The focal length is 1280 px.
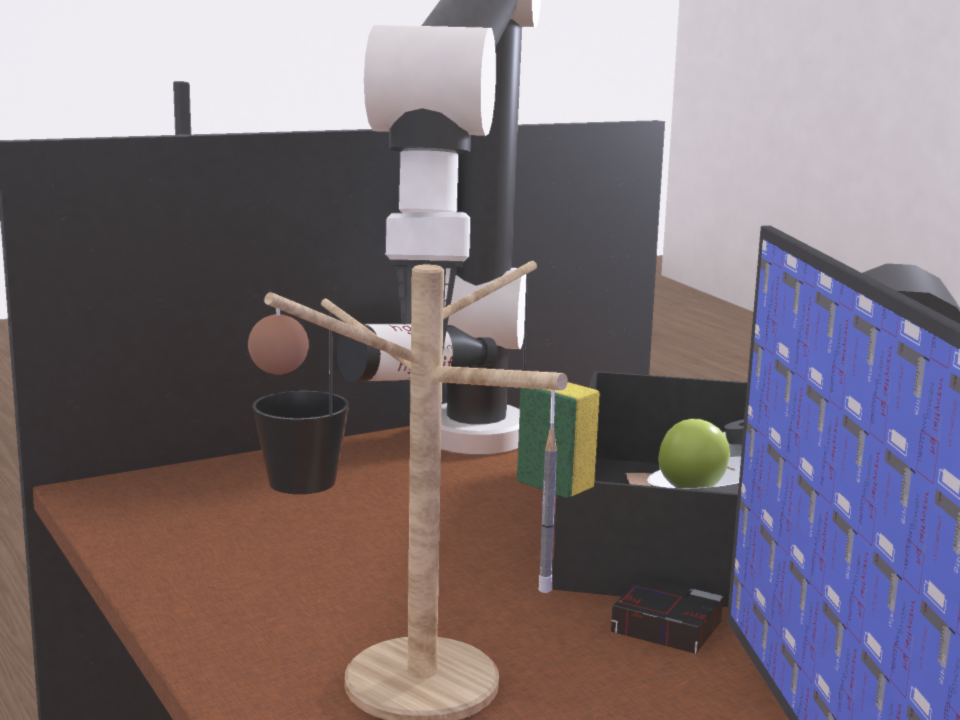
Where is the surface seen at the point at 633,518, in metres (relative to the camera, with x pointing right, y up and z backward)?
(0.152, -0.157, -1.273)

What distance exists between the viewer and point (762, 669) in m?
0.930

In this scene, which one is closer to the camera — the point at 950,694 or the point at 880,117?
the point at 950,694

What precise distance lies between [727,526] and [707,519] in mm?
21

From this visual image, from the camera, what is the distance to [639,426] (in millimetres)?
1660

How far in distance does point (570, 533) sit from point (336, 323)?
1.444 ft

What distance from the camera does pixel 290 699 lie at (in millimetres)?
1092

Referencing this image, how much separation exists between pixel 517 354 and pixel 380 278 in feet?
0.848

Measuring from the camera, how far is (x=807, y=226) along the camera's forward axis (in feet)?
17.467

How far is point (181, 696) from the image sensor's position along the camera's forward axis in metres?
1.092

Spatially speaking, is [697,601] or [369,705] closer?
[369,705]

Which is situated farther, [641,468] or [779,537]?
[641,468]

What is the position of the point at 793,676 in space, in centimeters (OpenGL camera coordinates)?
(21.2, -21.4, -86.5)

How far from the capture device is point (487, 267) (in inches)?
64.99

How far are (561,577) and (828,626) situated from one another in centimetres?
52.1

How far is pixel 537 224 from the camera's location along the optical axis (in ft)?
5.985

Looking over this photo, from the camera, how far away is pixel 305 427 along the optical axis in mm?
1127

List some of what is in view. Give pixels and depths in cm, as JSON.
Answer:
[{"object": "cup", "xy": [301, 441], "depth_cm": 113.2}, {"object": "sponge", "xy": [568, 437], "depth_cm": 111.6}]
